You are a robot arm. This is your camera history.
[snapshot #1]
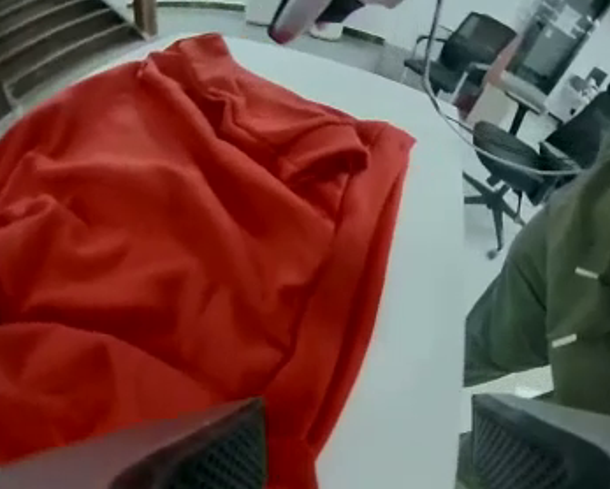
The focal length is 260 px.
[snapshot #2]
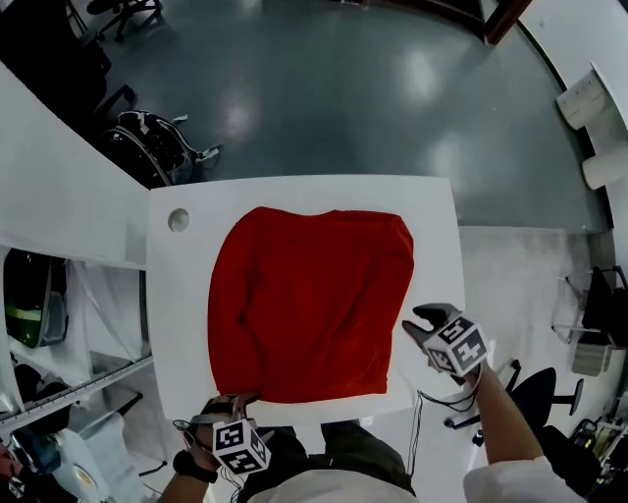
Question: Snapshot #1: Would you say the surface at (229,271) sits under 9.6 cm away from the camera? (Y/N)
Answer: N

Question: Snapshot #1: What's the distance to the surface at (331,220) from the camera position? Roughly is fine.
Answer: 20 cm

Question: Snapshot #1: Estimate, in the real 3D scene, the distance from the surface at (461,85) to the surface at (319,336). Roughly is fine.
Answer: 213 cm

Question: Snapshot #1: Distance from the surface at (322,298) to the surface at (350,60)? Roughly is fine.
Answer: 247 cm

